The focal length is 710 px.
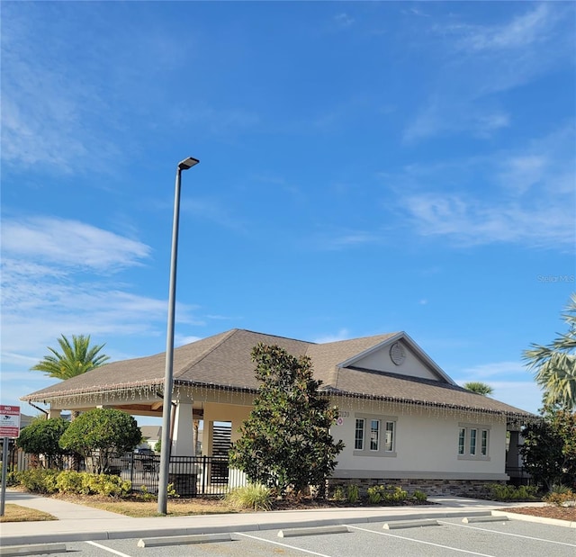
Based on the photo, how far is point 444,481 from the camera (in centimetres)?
2633

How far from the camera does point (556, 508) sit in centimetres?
2248

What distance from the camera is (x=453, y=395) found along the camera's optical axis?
2766 cm

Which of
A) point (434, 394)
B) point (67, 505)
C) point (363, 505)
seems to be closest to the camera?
point (67, 505)

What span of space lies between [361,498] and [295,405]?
4.79 m

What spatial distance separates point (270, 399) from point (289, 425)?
91cm

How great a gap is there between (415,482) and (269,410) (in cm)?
811

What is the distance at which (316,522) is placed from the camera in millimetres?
16344

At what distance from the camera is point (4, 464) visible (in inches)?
607

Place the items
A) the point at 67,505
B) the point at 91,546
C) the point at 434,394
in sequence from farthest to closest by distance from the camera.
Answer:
the point at 434,394 > the point at 67,505 > the point at 91,546

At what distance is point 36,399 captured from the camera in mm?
31062

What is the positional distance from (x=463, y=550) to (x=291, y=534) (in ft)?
11.4

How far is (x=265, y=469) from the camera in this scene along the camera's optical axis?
65.9 ft

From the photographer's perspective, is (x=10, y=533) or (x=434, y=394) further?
(x=434, y=394)

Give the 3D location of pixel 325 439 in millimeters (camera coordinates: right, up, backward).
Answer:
(1070, -4615, -20312)

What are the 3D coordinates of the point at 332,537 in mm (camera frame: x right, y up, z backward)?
(938, -5458, -14930)

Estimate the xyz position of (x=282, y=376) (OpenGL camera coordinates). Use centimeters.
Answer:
(-17, -285, -2061)

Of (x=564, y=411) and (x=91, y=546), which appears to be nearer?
(x=91, y=546)

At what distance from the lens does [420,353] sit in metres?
28.9

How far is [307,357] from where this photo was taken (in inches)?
830

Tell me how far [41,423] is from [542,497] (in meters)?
18.7

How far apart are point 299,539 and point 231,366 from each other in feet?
32.5

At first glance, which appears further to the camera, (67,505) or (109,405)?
(109,405)
